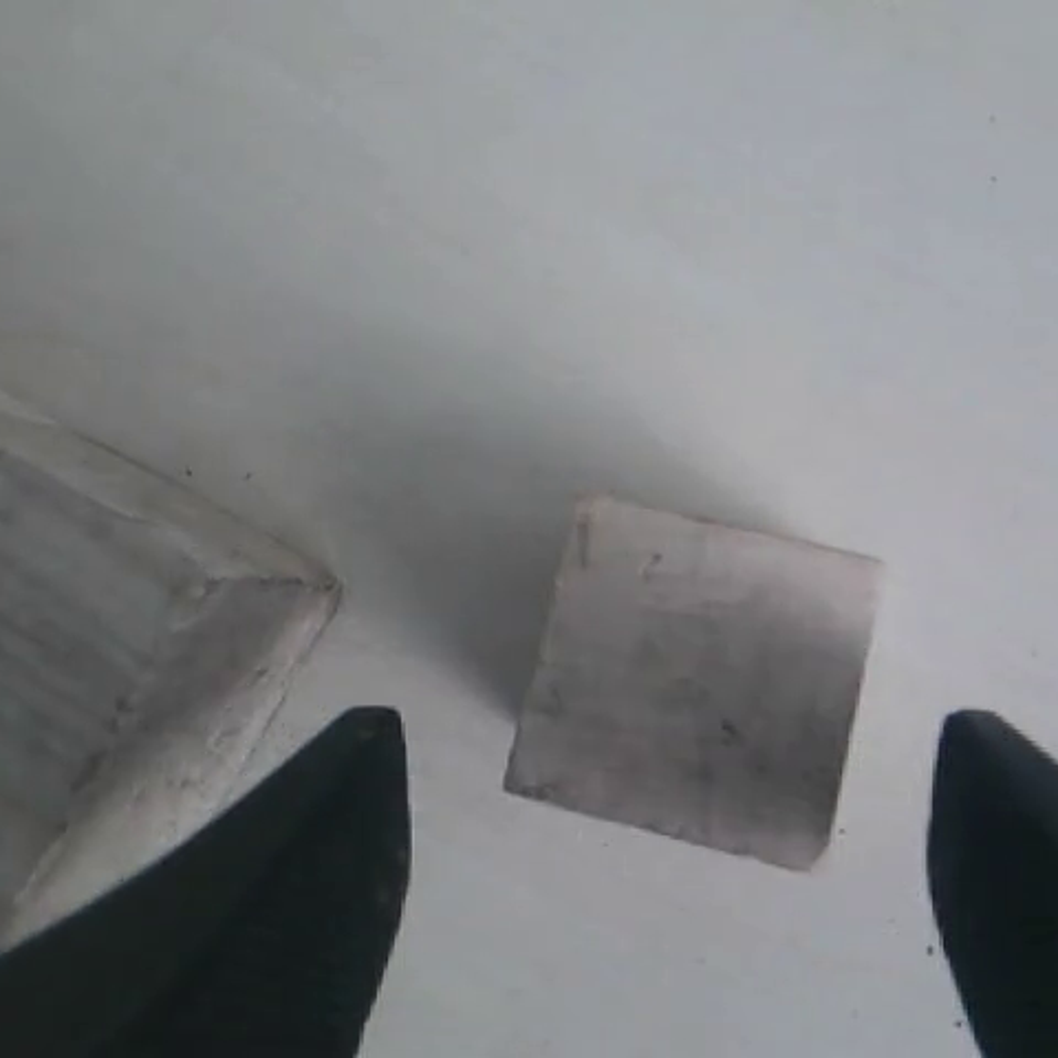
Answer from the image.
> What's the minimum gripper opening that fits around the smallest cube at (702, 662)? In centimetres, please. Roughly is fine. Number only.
4
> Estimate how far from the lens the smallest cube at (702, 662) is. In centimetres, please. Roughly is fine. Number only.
13
